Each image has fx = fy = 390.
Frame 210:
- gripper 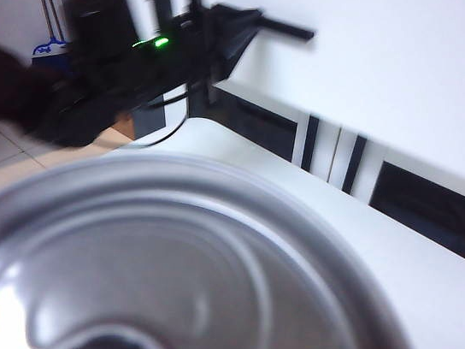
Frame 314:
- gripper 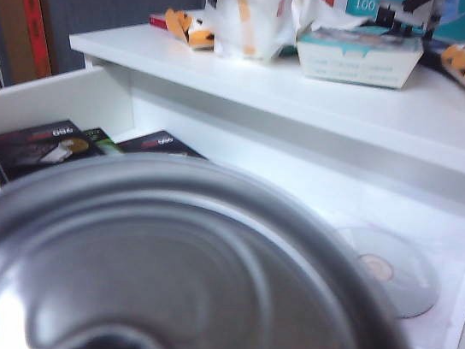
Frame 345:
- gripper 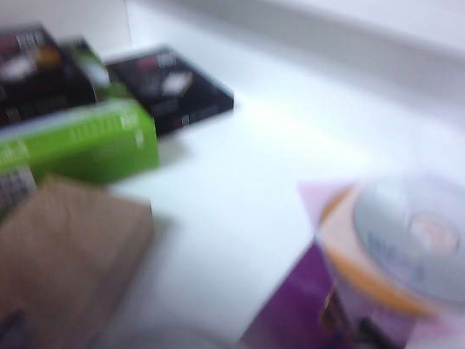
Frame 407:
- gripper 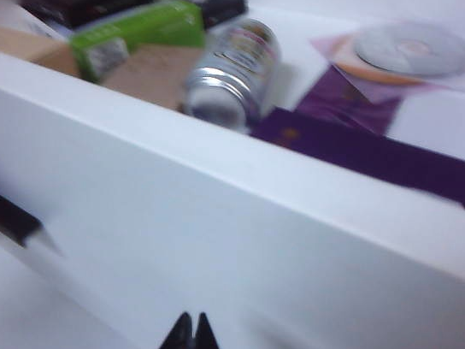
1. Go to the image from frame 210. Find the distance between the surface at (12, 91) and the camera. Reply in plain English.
Along the camera's viewing axis, the surface at (12, 91) is 32.1cm out.
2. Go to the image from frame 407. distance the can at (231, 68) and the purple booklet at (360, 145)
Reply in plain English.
From the can at (231, 68) to the purple booklet at (360, 145) it is 10.8cm.
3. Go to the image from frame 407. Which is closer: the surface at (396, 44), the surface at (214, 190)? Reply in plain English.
Comparing the surface at (396, 44) with the surface at (214, 190), the nearer to the camera is the surface at (214, 190).
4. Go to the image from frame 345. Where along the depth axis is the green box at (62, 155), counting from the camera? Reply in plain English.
The green box at (62, 155) appears at a camera distance of 28.3cm.
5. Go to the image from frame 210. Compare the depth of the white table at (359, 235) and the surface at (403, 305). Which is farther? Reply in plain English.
Out of the white table at (359, 235) and the surface at (403, 305), the one further from the camera is the white table at (359, 235).
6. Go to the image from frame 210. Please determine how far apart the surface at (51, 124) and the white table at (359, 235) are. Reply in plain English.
The 3D distance between the surface at (51, 124) and the white table at (359, 235) comes to 37.3cm.
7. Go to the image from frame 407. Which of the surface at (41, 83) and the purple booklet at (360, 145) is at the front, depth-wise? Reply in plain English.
Between the surface at (41, 83) and the purple booklet at (360, 145), the lens is nearest to the surface at (41, 83).
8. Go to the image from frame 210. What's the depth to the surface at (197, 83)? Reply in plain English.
The surface at (197, 83) lies at roughly 45.4cm from the camera.
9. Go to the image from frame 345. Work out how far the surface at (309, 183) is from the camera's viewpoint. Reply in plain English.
By my estimate, the surface at (309, 183) is 34.0cm from the camera.
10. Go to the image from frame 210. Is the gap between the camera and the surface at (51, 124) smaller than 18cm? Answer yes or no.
no
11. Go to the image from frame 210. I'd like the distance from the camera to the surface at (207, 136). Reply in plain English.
From where the picture was taken, the surface at (207, 136) is about 65.4cm away.
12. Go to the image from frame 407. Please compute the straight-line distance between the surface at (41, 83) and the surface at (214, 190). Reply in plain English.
The real-world distance between the surface at (41, 83) and the surface at (214, 190) is approximately 8.0cm.
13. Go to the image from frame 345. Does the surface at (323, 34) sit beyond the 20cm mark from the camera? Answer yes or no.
yes
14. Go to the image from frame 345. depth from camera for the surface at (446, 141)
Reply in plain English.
The surface at (446, 141) appears at a camera distance of 31.9cm.
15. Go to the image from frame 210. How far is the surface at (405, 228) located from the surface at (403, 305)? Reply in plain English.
distance from the surface at (405, 228) to the surface at (403, 305) is roughly 12.1cm
